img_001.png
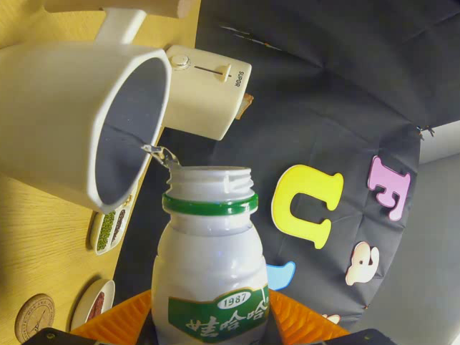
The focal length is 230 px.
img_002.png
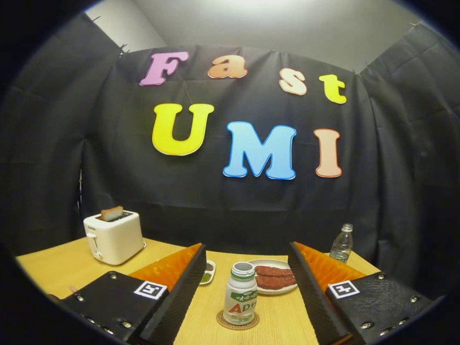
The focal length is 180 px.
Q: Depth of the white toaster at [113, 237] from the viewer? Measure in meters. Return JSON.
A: {"answer_m": 0.400}
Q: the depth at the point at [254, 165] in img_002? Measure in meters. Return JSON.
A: {"answer_m": 0.800}
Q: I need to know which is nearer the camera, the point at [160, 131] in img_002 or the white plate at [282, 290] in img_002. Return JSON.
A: {"answer": "white plate at [282, 290] in img_002"}
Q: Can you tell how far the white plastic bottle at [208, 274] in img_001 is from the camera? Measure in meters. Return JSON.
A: {"answer_m": 0.080}
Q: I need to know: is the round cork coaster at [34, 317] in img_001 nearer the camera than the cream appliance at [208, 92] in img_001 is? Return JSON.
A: {"answer": true}
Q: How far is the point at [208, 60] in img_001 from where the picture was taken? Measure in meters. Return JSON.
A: {"answer_m": 0.344}
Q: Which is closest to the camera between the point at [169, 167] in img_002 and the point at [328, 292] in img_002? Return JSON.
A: {"answer": "point at [328, 292] in img_002"}
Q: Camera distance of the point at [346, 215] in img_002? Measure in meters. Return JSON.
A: {"answer_m": 0.771}
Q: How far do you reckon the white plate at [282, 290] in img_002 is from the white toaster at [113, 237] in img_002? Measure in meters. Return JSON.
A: {"answer_m": 0.494}
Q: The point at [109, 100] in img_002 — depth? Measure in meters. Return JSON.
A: {"answer_m": 0.820}
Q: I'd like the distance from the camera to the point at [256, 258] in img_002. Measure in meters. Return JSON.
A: {"answer_m": 0.596}
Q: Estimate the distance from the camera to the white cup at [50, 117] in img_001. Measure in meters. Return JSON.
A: {"answer_m": 0.055}
